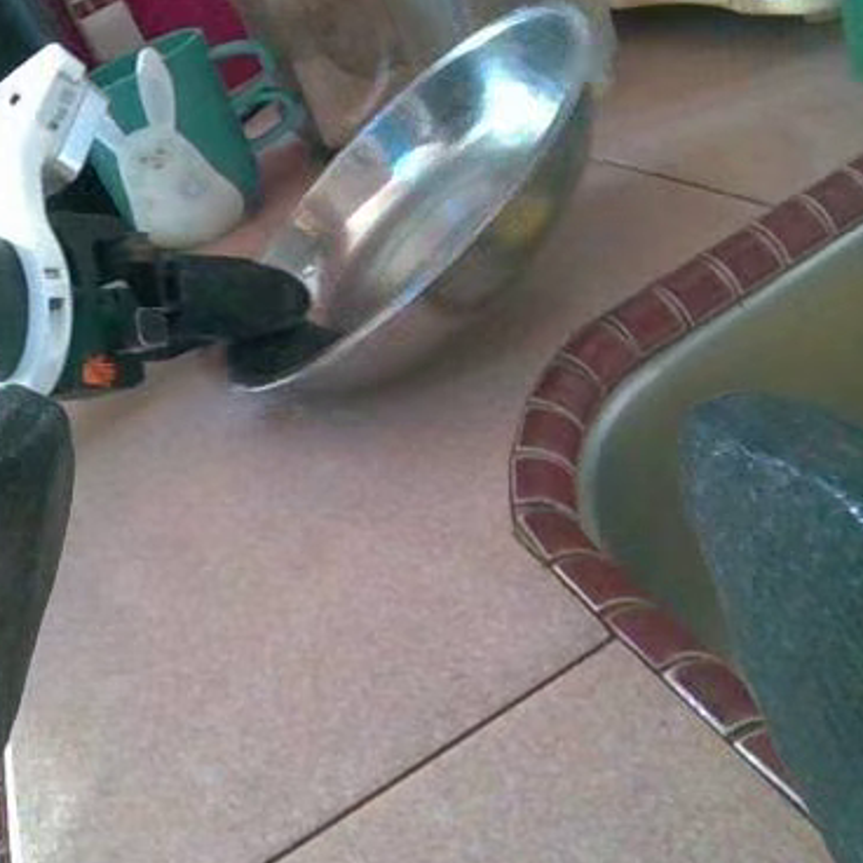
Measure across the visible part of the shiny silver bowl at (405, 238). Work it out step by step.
Actual span ≈ 15.5 cm
Endpoints: (254, 390), (593, 51)
Apparent span = √((593 - 254)² + (390 - 51)²) = 479 px
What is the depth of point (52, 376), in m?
0.291
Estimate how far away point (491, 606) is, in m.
0.220
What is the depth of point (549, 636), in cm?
20.7
